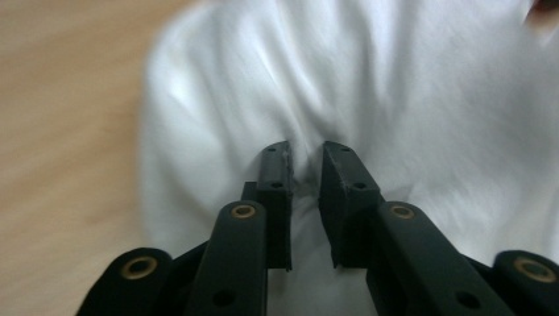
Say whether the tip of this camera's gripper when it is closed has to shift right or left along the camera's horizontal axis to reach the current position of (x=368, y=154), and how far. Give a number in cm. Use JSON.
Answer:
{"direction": "right", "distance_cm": 3.2}

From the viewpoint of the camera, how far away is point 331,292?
0.10 metres

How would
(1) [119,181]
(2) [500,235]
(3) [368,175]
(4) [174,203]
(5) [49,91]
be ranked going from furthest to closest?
(5) [49,91], (1) [119,181], (4) [174,203], (2) [500,235], (3) [368,175]

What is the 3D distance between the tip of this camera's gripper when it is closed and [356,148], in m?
0.04

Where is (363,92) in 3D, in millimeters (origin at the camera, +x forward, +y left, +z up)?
(141, -41, 32)

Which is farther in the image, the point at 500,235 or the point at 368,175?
the point at 500,235

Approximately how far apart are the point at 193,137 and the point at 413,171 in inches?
4.11

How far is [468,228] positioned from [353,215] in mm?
64

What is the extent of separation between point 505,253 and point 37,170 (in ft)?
0.71

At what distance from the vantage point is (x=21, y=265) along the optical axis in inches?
5.50

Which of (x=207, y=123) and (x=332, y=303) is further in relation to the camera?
(x=207, y=123)

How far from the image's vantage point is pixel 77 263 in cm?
14.2

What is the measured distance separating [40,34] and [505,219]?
1.048 ft

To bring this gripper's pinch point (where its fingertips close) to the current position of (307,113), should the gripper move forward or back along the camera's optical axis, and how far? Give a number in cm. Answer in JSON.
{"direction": "forward", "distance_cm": 2.9}

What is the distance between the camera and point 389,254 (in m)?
0.07

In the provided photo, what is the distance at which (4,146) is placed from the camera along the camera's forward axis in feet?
0.56

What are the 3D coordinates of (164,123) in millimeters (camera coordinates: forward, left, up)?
(143, 58, 18)

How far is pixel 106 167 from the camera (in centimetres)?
16.8

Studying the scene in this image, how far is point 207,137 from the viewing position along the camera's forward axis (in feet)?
0.47

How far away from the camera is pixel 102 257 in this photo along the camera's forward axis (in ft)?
0.47

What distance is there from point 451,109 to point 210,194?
0.12 metres

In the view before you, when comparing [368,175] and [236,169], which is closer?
[368,175]

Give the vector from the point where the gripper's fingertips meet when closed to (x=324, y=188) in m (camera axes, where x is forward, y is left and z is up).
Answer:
(-0.007, -0.007, -0.004)

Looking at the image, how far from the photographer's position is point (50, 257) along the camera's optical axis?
0.14 metres

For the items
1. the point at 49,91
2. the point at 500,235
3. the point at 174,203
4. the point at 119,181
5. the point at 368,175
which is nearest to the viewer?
the point at 368,175

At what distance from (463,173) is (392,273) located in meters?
0.08

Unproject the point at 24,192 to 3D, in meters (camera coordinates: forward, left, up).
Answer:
(0.158, 0.142, -0.019)
